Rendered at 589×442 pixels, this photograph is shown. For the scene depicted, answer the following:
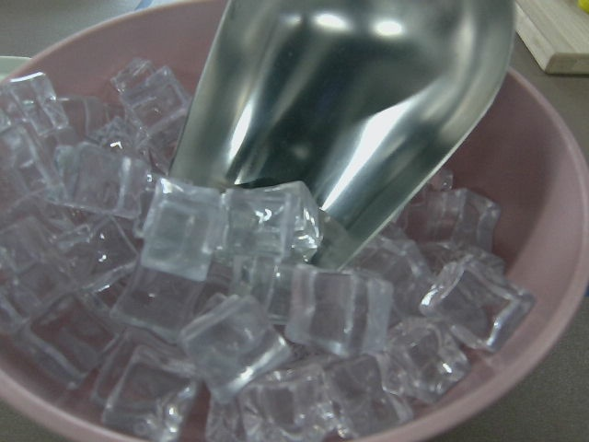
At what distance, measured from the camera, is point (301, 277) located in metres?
0.12

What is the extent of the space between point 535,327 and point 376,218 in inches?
2.32

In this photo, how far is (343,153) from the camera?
0.516ft

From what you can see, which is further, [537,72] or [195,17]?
[537,72]

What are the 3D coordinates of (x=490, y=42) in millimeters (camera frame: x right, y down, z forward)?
(62, -57, 134)

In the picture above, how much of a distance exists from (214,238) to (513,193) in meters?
0.11

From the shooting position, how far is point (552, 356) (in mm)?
194

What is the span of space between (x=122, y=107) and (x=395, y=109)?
11.4cm

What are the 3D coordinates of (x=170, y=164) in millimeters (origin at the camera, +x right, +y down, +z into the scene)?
(-50, -24, 174)

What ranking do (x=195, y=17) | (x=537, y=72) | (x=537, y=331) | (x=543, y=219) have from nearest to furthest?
(x=537, y=331) → (x=543, y=219) → (x=195, y=17) → (x=537, y=72)

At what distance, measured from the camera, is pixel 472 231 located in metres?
0.16

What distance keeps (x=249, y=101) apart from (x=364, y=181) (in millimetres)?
52

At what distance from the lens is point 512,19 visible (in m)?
0.13

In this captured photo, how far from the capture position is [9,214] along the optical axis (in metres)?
0.13

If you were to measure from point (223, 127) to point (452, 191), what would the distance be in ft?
0.30

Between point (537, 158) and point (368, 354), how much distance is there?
93mm

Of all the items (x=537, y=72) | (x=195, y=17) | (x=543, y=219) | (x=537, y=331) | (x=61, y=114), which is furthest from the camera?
(x=537, y=72)

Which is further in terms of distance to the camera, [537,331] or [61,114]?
[61,114]

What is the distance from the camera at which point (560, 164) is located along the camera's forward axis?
0.14 meters

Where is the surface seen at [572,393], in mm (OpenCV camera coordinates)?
(120, 73, 183)

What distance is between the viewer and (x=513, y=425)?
6.87 inches

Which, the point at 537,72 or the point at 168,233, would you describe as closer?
the point at 168,233

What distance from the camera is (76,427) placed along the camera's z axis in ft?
0.26
